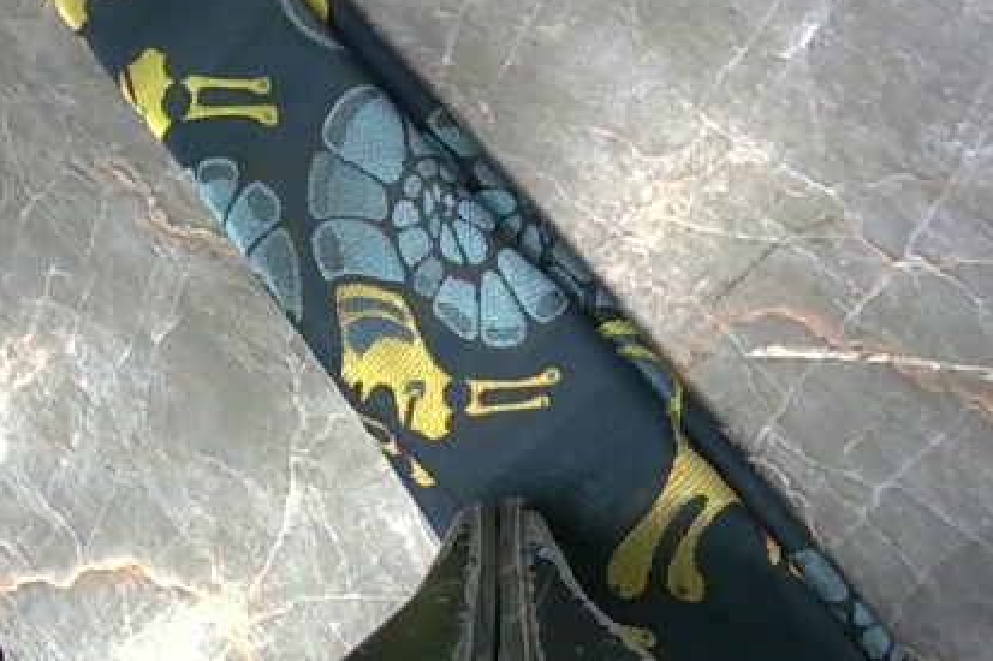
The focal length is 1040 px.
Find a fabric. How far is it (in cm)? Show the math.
Position in the image: (520, 397)
Edges: (320, 358), (520, 193)
Size in the image = √((520 - 320)² + (358 - 193)²) = 259 px
Physical size ≈ 3.9 cm
Distance from the camera = focal length × physical size / size in the image = 1040 × 3.9 / 259 = 15.7 cm
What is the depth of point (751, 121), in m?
0.143
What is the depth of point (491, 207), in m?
0.152
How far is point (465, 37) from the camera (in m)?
0.158
